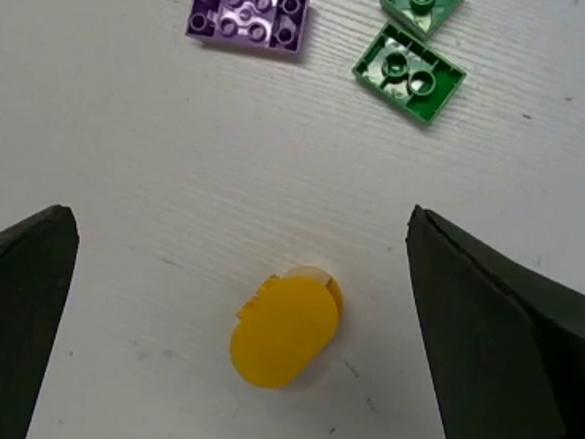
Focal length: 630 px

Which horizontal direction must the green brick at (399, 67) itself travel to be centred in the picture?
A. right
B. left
B
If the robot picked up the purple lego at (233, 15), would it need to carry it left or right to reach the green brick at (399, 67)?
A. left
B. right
B
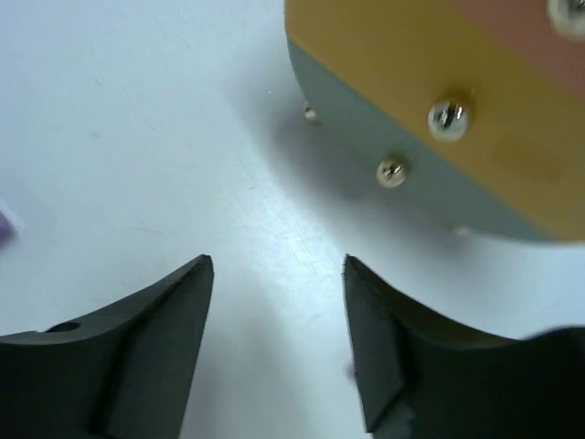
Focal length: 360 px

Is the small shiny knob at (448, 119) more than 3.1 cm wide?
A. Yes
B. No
B
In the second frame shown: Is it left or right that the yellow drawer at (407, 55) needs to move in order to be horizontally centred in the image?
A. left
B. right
A
